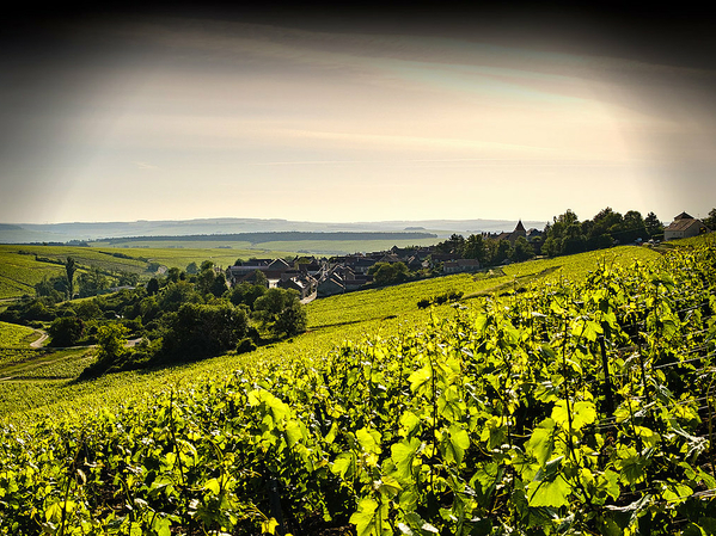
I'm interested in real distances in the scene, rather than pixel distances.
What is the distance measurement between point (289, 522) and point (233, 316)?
52.5 m

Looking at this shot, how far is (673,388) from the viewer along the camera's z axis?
540 cm

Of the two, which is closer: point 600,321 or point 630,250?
point 600,321

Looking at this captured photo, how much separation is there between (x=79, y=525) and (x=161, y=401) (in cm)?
528

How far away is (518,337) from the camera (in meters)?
4.97

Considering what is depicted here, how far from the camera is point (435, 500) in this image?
278 centimetres

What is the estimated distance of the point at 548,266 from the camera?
2237 inches

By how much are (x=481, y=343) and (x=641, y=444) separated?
3.14 m

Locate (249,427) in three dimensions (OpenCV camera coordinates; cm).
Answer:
(-131, 193, 507)

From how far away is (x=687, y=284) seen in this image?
8699 millimetres

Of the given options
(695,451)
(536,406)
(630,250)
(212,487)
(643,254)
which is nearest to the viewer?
(695,451)

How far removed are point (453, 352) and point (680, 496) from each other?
300cm

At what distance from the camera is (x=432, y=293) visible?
58280mm

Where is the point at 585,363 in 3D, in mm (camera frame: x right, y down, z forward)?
(2810, 1191, 5279)

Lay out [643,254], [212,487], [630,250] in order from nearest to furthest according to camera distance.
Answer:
[212,487] < [643,254] < [630,250]

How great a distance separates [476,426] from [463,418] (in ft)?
2.04

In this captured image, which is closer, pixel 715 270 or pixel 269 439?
pixel 269 439

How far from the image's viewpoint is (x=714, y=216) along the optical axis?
242 feet

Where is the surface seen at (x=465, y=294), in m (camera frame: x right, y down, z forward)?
(11.72, 2.92, 46.42)

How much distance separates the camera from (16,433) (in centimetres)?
1240

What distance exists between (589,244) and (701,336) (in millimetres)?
81242

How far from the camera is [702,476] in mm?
2117

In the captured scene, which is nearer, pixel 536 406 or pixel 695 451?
pixel 695 451
